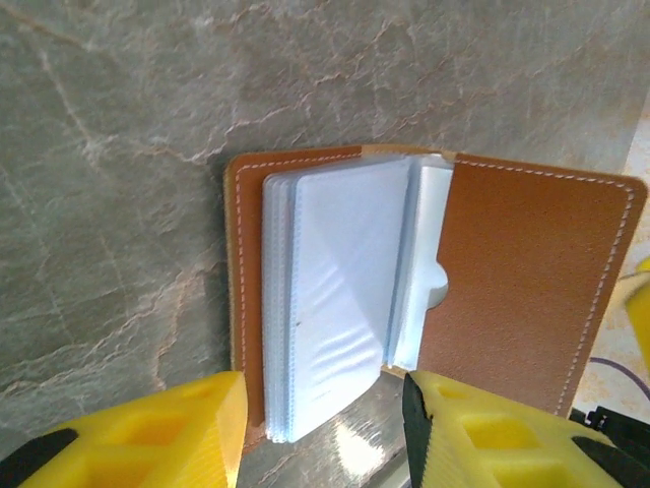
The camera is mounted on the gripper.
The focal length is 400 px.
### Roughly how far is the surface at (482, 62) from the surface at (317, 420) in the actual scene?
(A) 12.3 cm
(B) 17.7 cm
(B)

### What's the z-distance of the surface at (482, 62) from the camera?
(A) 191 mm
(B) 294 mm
(A)

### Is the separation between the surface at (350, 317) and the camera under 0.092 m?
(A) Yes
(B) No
(B)

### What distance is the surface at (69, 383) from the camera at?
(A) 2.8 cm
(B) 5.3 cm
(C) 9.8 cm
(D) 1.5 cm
(C)

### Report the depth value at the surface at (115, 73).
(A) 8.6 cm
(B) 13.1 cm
(A)

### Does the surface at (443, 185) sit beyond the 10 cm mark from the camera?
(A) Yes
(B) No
(A)

